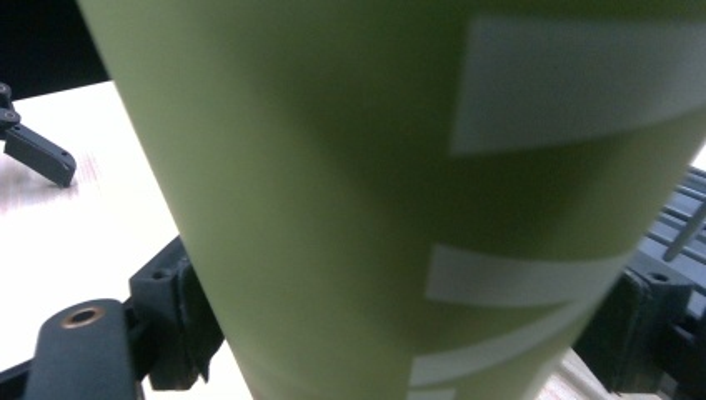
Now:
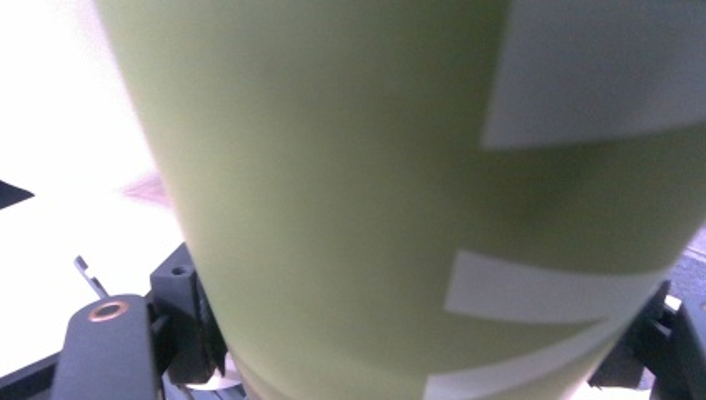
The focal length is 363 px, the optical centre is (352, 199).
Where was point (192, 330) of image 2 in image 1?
on the gripper
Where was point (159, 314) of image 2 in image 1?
on the gripper
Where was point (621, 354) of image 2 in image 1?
on the gripper
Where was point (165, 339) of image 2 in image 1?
on the gripper
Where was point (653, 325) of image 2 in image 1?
on the gripper
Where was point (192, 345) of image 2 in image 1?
on the gripper
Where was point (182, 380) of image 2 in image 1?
on the gripper
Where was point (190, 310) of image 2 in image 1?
on the gripper
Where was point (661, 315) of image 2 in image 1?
on the gripper
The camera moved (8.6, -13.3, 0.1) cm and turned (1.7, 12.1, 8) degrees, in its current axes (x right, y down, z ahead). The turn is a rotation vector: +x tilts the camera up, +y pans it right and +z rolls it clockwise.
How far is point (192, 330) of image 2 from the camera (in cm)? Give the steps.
Same point in image 1: it moves with the camera, so can't triangulate
Depth by eye ≈ 7.2 cm
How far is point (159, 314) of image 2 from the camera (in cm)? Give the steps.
Same point in image 1: it moves with the camera, so can't triangulate
Depth by eye ≈ 7.0 cm
